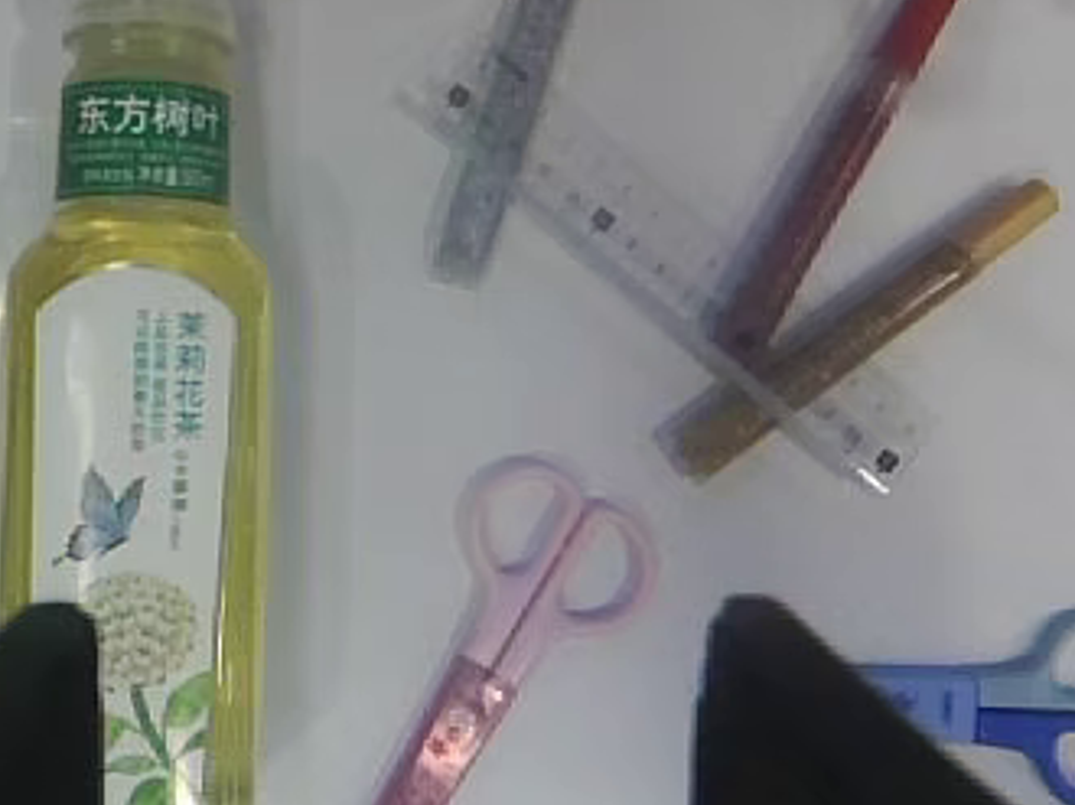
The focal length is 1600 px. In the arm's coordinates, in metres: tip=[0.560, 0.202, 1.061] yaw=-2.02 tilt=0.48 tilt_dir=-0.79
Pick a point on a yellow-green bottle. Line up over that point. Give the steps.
Yellow-green bottle: pixel (135, 454)
Going straight down, the gripper lands at: (206, 539)
Offset right in the image ≈ -0.015 m
Offset up in the image ≈ 0.018 m
Image right, in the arm's axes = (cos(yaw), sin(yaw)) = (cos(-2.02), sin(-2.02)) = (-0.434, -0.901)
Image up, in the arm's axes = (-sin(yaw), cos(yaw)) = (0.901, -0.434)
Move = offset right · image right + offset up · image up = -0.015 · (-0.434, -0.901) + 0.018 · (0.901, -0.434) = (0.023, 0.006) m
Target = tip + move = (0.560, 0.202) + (0.023, 0.006) = (0.583, 0.208) m
Distance to move = √(0.023² + 0.006²) = 0.024 m
Lined up before the move (within 0.02 m)? 0.024 ≥ 0.02, so no
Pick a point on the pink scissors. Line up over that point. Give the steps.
Pink scissors: pixel (526, 611)
Going straight down, the gripper lands at: (206, 539)
Offset right in the image ≈ 0.088 m
Offset up in the image ≈ -0.023 m
Image right, in the arm's axes = (cos(yaw), sin(yaw)) = (cos(-2.02), sin(-2.02)) = (-0.434, -0.901)
Image up, in the arm's axes = (-sin(yaw), cos(yaw)) = (0.901, -0.434)
Move = offset right · image right + offset up · image up = 0.088 · (-0.434, -0.901) + (-0.023) · (0.901, -0.434) = (-0.059, -0.069) m
Target = tip + move = (0.560, 0.202) + (-0.059, -0.069) = (0.501, 0.133) m
Distance to move = √((-0.059)² + (-0.069)²) = 0.091 m
Lined up before the move (within 0.02 m)? 0.091 ≥ 0.02, so no
